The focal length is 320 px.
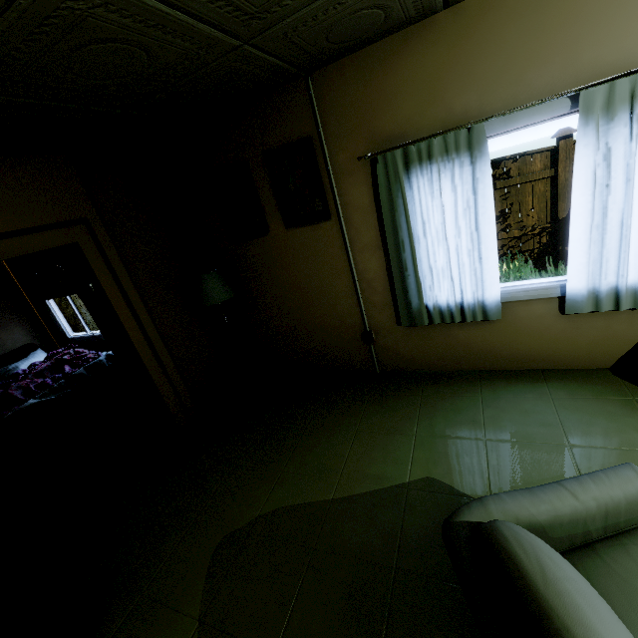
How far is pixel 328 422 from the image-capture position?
2992 mm

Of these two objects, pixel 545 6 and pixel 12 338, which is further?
pixel 12 338

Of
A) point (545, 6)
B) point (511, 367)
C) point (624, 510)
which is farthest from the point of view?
point (511, 367)

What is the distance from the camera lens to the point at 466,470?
7.14 feet

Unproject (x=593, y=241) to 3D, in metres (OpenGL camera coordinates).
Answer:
(1.98, 0.56, -2.29)

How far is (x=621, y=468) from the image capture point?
126 cm

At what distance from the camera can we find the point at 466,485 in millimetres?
2074

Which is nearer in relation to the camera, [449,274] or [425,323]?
[449,274]

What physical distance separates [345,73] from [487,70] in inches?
39.1

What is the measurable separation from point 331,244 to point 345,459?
1.91m

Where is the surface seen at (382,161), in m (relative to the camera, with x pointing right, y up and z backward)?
(0.51, 1.26, -2.56)

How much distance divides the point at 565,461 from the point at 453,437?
685mm

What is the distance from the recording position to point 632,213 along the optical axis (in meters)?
2.15

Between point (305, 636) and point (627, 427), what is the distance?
7.78ft

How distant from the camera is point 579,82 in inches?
78.7

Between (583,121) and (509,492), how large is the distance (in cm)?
230

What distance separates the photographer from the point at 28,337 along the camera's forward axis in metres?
5.50

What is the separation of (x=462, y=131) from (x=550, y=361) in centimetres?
207

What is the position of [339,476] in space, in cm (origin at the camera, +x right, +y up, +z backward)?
(15, -119, -241)

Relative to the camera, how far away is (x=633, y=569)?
1125mm

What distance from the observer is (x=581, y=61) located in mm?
1958

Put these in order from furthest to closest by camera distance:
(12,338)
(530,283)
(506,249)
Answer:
(506,249), (12,338), (530,283)
